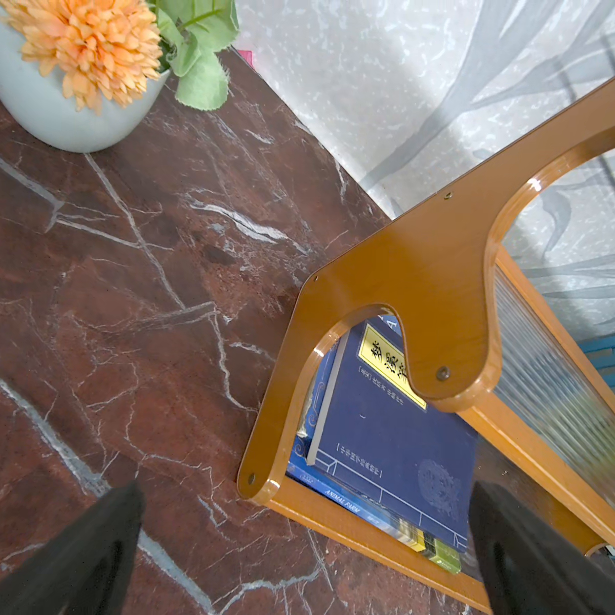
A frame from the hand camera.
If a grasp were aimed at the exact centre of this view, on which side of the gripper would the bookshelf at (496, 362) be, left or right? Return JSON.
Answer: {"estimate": "right"}
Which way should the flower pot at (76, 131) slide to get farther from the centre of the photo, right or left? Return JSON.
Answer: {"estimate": "left"}
